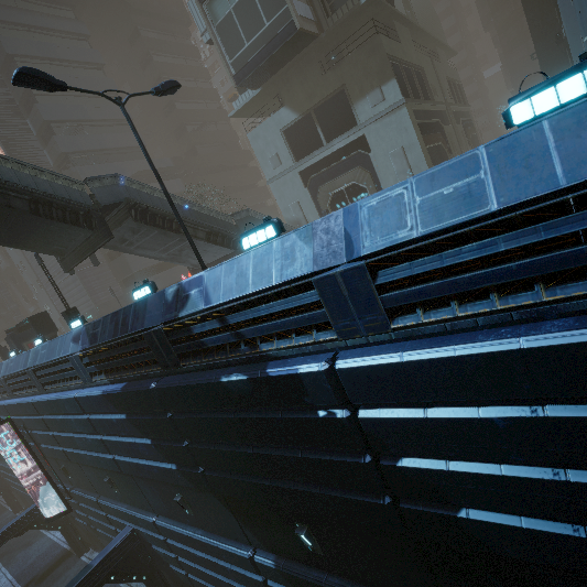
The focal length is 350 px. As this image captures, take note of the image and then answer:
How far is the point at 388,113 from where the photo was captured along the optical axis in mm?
21624

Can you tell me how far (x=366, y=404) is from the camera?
5712mm

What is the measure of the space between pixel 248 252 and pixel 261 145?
23185mm

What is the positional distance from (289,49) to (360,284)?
22.2m

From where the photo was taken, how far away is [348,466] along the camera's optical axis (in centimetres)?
644

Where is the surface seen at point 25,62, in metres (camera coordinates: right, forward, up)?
(-24.26, 33.29, 21.06)

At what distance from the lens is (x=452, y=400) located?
15.4 ft

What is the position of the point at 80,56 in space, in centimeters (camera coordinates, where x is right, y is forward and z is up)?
(-2154, 3694, 2413)

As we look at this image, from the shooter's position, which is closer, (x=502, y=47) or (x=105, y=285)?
(x=105, y=285)

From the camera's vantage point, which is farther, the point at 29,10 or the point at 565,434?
the point at 29,10

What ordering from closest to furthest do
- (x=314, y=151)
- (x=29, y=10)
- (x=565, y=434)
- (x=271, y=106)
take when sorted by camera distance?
(x=565, y=434) → (x=314, y=151) → (x=271, y=106) → (x=29, y=10)

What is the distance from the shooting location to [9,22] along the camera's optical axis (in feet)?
108

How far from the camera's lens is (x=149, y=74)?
45.2m

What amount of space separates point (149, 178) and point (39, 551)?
34.6 metres

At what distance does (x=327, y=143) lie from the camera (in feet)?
80.4

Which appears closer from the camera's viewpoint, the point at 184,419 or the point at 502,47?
the point at 184,419

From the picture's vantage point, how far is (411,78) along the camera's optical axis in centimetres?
2401

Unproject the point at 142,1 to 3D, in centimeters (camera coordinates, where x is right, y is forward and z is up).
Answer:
(-1820, 4359, 3545)

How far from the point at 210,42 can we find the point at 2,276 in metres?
45.4

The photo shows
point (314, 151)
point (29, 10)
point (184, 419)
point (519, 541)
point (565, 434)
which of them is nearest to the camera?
point (565, 434)

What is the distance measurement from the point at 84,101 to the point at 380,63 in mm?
31055

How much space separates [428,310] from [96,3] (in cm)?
5524

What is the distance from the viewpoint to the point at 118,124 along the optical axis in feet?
127
